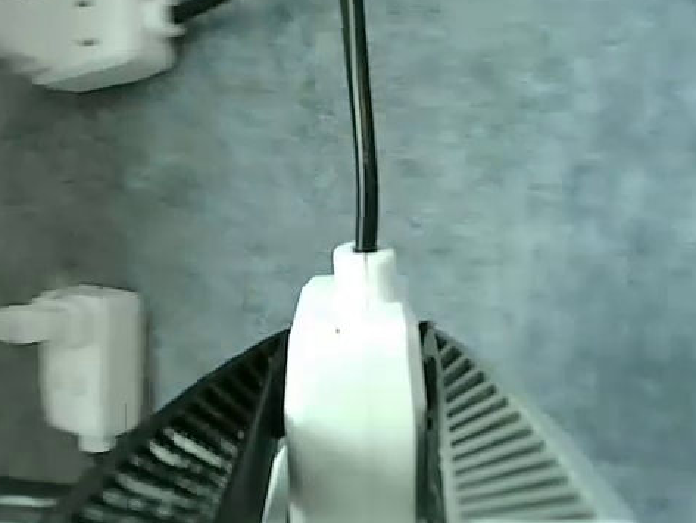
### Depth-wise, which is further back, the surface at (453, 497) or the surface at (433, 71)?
surface at (433, 71)

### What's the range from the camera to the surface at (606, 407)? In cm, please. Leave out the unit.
16.1

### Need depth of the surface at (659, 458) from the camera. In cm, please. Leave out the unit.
15.7

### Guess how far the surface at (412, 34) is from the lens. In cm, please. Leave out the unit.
18.0

